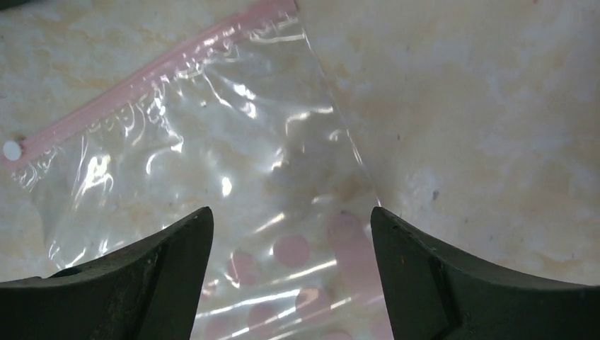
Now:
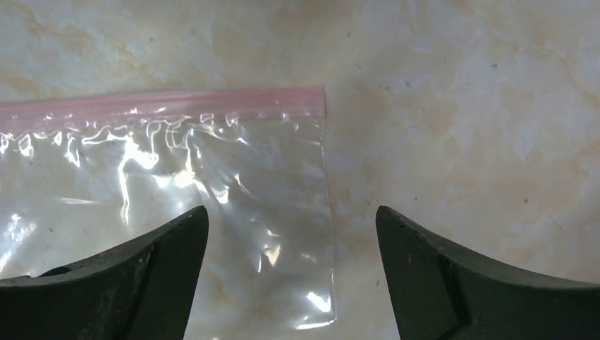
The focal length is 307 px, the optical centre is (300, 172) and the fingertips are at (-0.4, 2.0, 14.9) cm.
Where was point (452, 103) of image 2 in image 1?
out of view
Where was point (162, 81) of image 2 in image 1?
[173, 40]
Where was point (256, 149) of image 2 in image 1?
[254, 61]
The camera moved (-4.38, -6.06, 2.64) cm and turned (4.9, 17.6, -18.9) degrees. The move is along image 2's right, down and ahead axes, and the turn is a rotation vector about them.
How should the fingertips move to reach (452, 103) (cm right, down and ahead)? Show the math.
Same point in image 1: out of view, so can't triangulate
Depth ≈ 17.8 cm
Right of the camera = (x − centre x) × depth ÷ focal length = (452 − 300) × 17.8 ÷ 307 = 8.8 cm
Down from the camera = (y − centre y) × depth ÷ focal length = (103 − 172) × 17.8 ÷ 307 = -4.0 cm
From the fingertips = (right, down, depth) − fingertips = (8.8, -4.0, 17.8) − (-0.4, 2.0, 14.9) = (9.2, -6.0, 2.9) cm
Between the fingers? no
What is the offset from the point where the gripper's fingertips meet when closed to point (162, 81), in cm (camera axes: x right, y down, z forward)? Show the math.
Same point in image 1: (173, 40)
Lens distortion: small
Without the rotation = (173, 40) rotated by (-4.9, -17.6, 18.9) degrees = (110, -4)
Disparity in y = -4 − 81 = -85 px
Pixels from centre = -4 − 172 = -176 px
Depth = (focal length × move down − pixels from centre × move ahead) ÷ disparity = (307 × (-6.06) − (-176) × 2.64) ÷ (-85) = (-1860.42 − (-464.64)) ÷ (-85) = -1395.78 ÷ (-85) = 16.4 cm
Right of the camera = (x − centre x) × depth ÷ focal length = (162 − 300) × 16.4 ÷ 307 = -7.4 cm
Down from the camera = (y − centre y) × depth ÷ focal length = (81 − 172) × 16.4 ÷ 307 = -4.9 cm
From the fingertips = (right, down, depth) − fingertips = (-7.4, -4.9, 16.4) − (-0.4, 2.0, 14.9) = (-7.0, -6.9, 1.5) cm
Between the fingers? no
